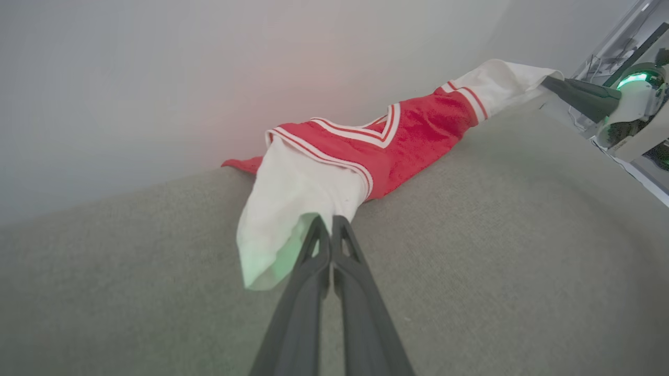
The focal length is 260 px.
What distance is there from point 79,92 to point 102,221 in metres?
0.148

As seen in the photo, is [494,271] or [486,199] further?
[486,199]

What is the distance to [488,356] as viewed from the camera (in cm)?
18.8

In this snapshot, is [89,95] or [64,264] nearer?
[64,264]

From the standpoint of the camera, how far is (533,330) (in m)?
0.207

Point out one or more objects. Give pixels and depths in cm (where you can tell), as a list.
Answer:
- wall [209, 78]: 30.6 cm
- red jersey [413, 141]

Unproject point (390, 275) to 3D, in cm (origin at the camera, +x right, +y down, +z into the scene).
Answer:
(4.8, 7.9, 21.5)

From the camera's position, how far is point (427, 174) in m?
0.315

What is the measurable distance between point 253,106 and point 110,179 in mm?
218

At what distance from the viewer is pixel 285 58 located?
0.333 metres

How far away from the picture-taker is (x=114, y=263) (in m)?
0.190

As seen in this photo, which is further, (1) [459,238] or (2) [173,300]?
(1) [459,238]

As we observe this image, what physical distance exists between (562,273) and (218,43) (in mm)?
436

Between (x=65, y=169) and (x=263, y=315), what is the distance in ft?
1.069

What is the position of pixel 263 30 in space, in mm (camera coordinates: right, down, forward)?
(-79, -175, 293)

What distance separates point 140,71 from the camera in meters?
0.267

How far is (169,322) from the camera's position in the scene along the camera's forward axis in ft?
0.559

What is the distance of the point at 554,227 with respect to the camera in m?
0.295
